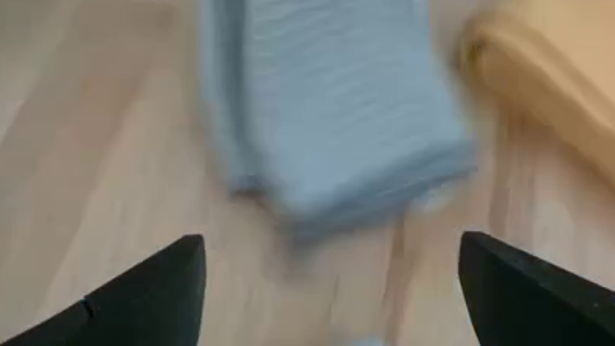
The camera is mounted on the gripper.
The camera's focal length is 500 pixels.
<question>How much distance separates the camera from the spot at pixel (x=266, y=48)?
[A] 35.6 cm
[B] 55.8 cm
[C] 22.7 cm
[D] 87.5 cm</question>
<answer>C</answer>
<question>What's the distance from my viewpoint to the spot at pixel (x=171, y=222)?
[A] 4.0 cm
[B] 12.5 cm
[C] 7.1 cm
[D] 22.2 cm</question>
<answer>D</answer>
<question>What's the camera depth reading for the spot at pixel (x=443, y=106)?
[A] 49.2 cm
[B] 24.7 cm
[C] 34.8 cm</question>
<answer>B</answer>
